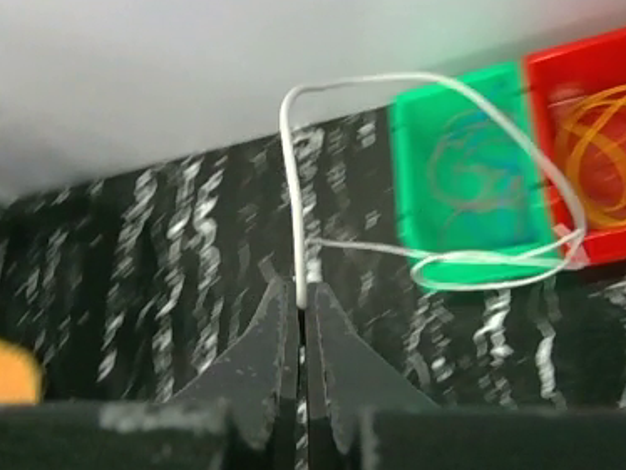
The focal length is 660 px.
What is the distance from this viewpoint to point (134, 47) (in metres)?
0.62

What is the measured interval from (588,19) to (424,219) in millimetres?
229

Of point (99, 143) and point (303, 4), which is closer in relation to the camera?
point (303, 4)

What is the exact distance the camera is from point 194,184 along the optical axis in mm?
818

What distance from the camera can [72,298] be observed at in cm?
85.9

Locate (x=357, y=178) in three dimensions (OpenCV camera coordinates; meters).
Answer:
(0.048, -0.061, 0.704)

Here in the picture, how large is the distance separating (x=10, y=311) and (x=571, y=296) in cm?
73.3

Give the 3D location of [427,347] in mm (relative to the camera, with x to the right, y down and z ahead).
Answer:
(105, 103, 607)

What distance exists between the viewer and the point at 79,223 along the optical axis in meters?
0.90

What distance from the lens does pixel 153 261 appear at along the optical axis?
2.657 feet

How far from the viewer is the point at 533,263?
0.55 m

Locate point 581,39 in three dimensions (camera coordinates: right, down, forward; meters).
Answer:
(0.248, -0.181, 0.596)

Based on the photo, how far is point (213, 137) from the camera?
795 millimetres

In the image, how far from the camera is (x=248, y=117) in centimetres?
74.8

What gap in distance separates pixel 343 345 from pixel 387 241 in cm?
56.4

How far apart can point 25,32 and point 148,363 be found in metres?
0.38

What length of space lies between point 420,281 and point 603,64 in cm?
24.5

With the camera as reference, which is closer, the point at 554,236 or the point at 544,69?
the point at 554,236

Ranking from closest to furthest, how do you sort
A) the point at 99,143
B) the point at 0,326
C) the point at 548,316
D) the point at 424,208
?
the point at 548,316 < the point at 424,208 < the point at 99,143 < the point at 0,326

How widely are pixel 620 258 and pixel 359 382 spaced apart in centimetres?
49.6

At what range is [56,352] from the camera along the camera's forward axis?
2.763 ft

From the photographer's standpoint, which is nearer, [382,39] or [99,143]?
[382,39]

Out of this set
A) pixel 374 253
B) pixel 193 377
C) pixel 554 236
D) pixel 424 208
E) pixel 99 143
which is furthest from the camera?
pixel 99 143
